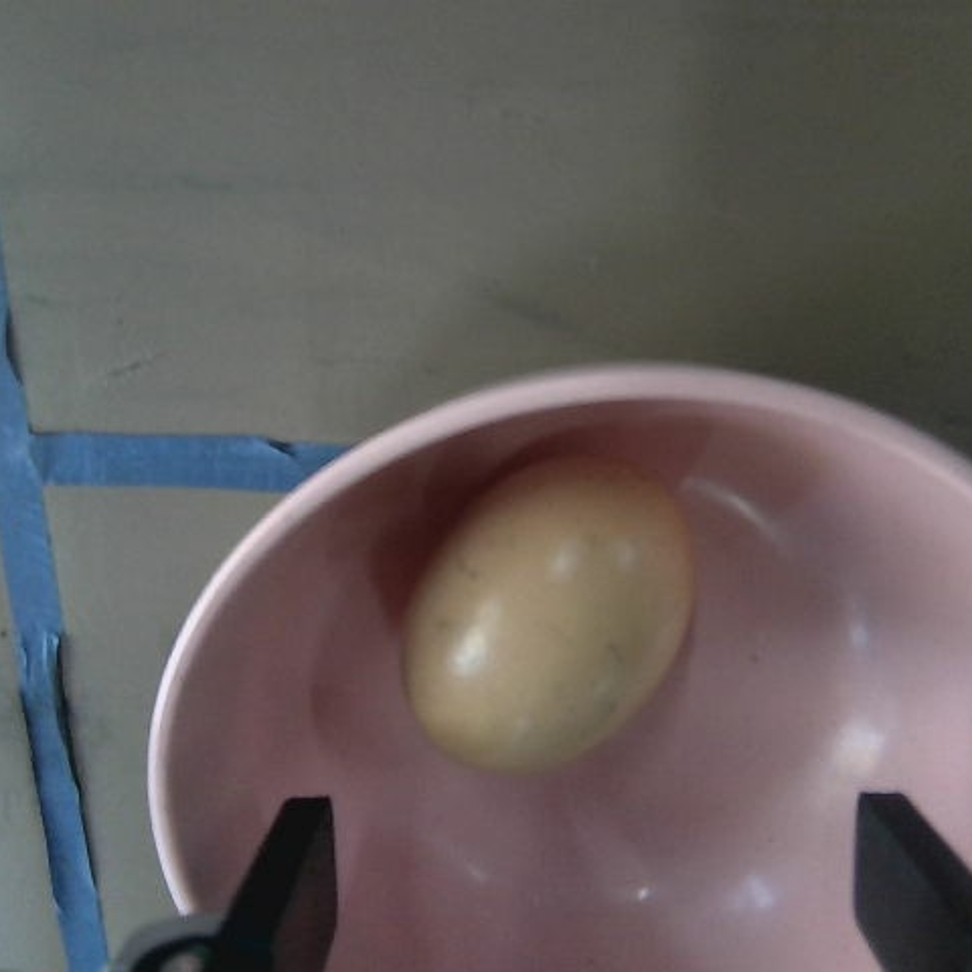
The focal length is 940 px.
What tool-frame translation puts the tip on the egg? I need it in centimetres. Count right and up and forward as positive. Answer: [-0.7, 4.1, -1.2]
